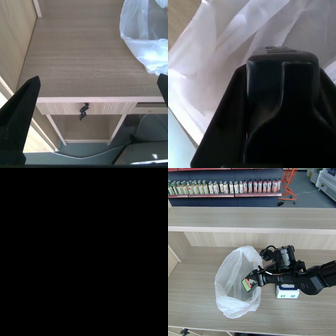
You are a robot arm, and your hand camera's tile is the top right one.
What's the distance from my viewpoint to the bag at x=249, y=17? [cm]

Approximately 22.8 cm

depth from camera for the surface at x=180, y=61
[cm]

Approximately 23.0 cm

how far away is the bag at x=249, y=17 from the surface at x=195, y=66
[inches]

Approximately 3.5 in

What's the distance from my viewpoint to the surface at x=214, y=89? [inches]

Approximately 9.9 in

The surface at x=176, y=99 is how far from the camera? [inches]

Approximately 8.1 in

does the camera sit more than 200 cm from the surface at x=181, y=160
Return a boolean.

False

